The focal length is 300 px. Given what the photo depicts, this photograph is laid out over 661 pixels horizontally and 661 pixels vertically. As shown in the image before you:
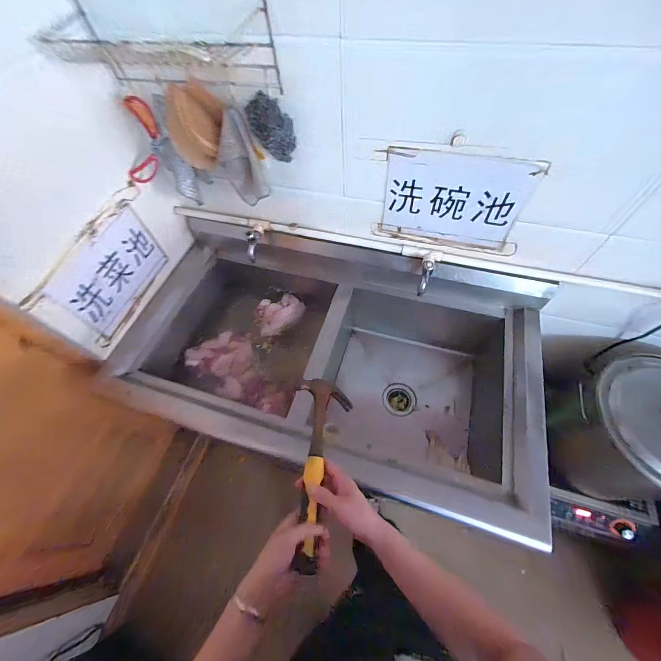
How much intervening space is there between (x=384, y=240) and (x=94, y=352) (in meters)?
0.82

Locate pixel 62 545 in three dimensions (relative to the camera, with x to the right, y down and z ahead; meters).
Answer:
(-0.920, 0.737, 1.012)

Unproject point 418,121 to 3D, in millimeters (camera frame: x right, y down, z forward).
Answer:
(173, -410, 578)

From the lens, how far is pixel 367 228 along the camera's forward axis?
0.80m

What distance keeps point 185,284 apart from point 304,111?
64.1 centimetres

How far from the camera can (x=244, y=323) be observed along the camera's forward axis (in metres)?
1.01

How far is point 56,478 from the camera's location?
3.298 feet

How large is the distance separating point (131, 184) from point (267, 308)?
0.50 metres

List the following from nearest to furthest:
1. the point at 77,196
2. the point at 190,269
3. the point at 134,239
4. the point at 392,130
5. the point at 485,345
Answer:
the point at 392,130 < the point at 77,196 < the point at 134,239 < the point at 485,345 < the point at 190,269

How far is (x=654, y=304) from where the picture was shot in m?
0.74

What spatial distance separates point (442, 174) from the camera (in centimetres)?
63.4

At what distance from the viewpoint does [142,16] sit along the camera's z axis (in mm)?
631

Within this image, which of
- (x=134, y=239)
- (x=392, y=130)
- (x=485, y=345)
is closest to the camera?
(x=392, y=130)

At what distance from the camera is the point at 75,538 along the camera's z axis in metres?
1.04

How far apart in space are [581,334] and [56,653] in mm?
1827

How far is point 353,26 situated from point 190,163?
19.43 inches

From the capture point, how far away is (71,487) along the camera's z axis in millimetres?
1042

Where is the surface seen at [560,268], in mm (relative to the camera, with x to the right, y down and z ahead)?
(575, -154, 739)

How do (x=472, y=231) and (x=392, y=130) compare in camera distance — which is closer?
(x=392, y=130)

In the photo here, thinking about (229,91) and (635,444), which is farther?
(635,444)

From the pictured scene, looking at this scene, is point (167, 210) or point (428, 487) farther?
point (167, 210)

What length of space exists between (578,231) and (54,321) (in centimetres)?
121.2

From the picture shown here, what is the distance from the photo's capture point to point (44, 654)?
0.82 metres
